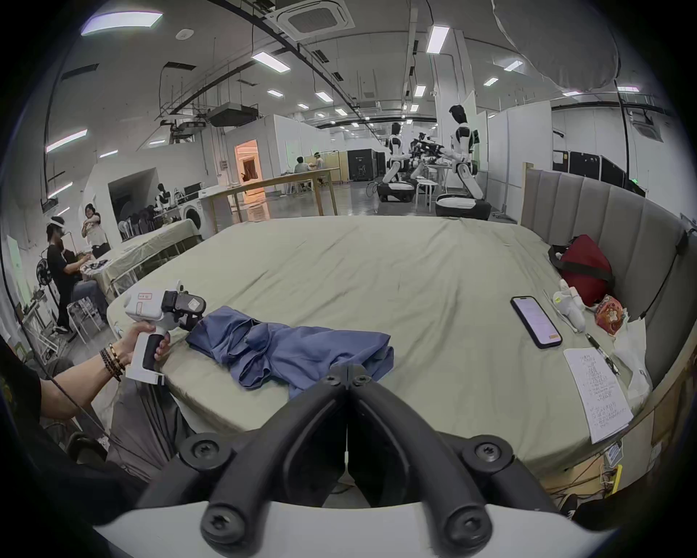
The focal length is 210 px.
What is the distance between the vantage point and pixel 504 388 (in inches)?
9.24

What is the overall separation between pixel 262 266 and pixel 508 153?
11.911 ft

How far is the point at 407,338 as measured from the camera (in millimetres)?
359

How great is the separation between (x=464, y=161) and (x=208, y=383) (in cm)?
269.9

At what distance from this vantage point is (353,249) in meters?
0.735

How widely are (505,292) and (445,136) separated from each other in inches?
231.81

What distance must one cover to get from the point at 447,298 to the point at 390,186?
359.7cm

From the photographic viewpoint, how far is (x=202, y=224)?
2.369 meters

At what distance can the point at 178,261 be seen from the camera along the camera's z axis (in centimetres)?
88.0

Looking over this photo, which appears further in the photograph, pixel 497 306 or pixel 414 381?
pixel 497 306

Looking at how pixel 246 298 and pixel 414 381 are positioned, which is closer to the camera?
pixel 414 381

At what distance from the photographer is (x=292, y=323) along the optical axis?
1.370ft

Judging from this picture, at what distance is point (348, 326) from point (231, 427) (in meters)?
0.284

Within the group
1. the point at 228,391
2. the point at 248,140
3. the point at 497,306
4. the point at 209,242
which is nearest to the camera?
the point at 228,391

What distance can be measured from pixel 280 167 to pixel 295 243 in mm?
6971

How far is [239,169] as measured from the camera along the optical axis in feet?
21.194

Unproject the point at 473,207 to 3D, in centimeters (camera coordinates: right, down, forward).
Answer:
(147.7, -85.0, 206.5)

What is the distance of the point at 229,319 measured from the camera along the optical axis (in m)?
0.352

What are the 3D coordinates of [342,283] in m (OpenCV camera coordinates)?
(-0.017, 0.012, 0.537)

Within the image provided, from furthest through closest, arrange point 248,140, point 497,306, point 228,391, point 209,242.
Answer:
point 248,140 > point 209,242 > point 497,306 > point 228,391

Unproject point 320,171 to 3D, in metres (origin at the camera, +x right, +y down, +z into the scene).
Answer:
(-0.282, -1.067, 1.855)

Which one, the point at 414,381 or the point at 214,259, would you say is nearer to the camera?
the point at 414,381

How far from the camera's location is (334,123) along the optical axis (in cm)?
656.0
